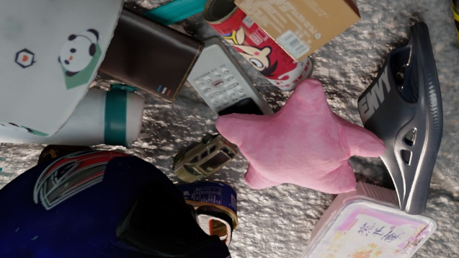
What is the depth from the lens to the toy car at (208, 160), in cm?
83.7
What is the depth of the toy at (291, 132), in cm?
76.3
